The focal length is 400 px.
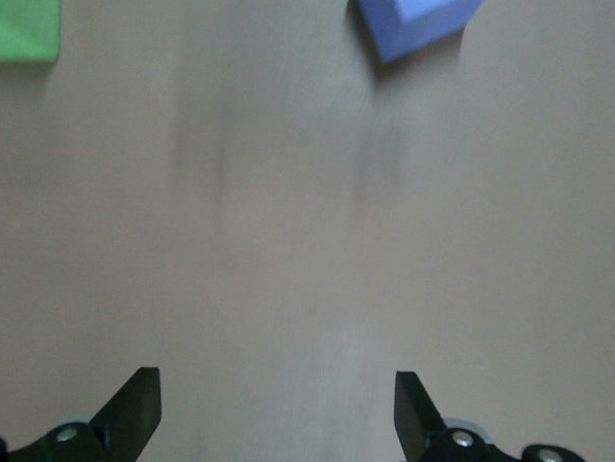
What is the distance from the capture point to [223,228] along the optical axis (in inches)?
11.45

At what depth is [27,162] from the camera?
29.2 cm

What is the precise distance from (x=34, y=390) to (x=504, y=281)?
1.194 feet

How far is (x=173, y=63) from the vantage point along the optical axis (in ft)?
0.940

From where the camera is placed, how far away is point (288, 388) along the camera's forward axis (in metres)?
0.295

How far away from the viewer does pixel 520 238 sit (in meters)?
0.286

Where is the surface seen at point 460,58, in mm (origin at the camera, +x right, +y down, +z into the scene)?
(107, -121, 282)

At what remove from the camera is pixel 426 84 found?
0.284 meters

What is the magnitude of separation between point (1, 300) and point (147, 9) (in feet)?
0.796

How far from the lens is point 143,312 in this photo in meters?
0.295

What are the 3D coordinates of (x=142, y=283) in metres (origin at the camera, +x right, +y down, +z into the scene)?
(-0.123, 0.039, 0.294)

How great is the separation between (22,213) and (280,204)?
194 millimetres

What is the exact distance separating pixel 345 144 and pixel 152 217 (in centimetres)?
15.0

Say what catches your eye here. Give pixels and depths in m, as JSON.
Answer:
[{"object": "green block", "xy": [12, 24], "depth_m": 0.248}]

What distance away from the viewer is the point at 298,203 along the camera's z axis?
289 mm
